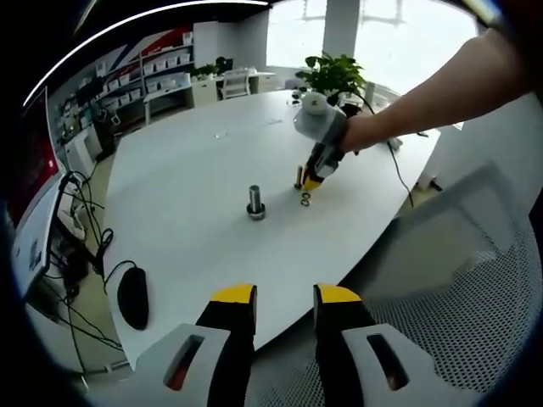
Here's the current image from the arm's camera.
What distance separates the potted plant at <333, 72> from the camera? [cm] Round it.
80

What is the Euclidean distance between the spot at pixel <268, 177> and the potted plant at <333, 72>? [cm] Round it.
85

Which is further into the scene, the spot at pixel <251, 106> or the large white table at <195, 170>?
spot at pixel <251, 106>

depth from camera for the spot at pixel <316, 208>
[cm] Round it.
37

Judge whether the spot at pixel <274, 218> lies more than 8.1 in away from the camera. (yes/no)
Yes.

